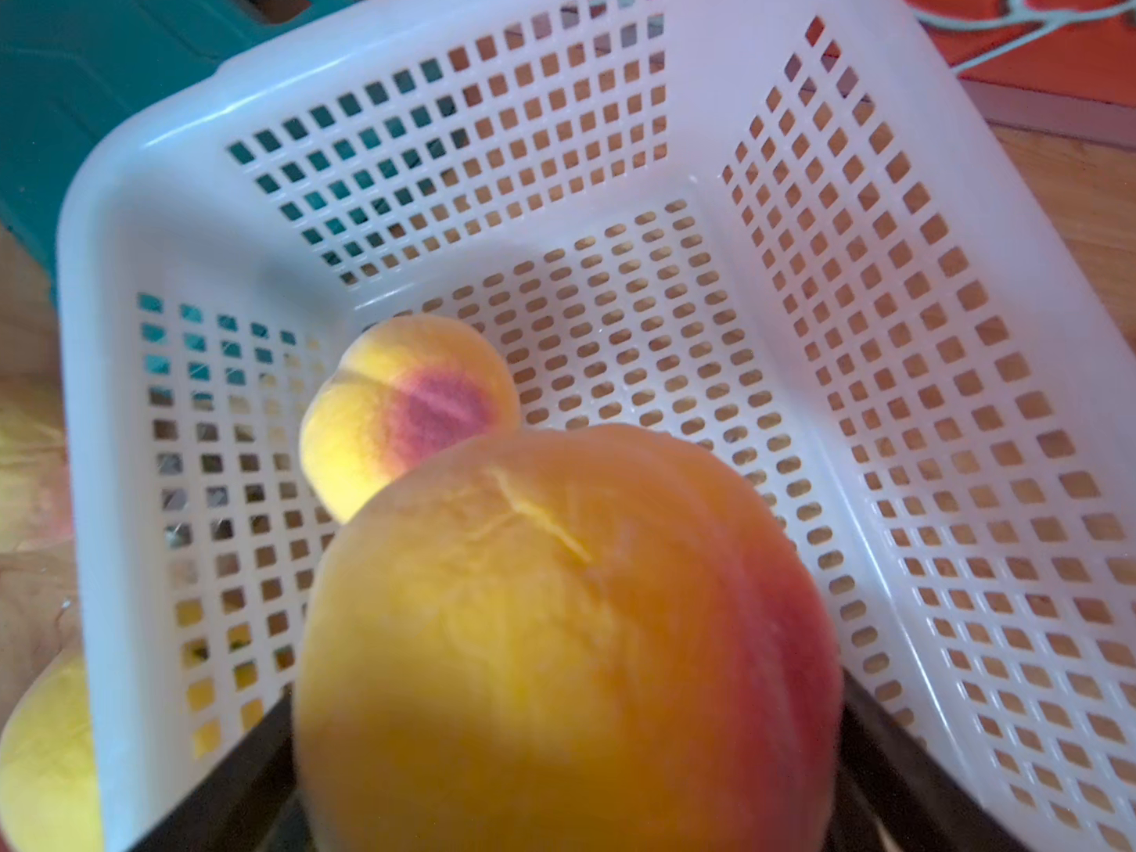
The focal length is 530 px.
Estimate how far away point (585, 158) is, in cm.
26.1
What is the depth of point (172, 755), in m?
0.142
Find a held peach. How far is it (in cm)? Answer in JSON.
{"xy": [562, 628], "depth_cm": 6.5}
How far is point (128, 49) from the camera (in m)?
0.255
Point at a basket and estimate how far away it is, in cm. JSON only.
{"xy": [106, 238], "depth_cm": 17.6}
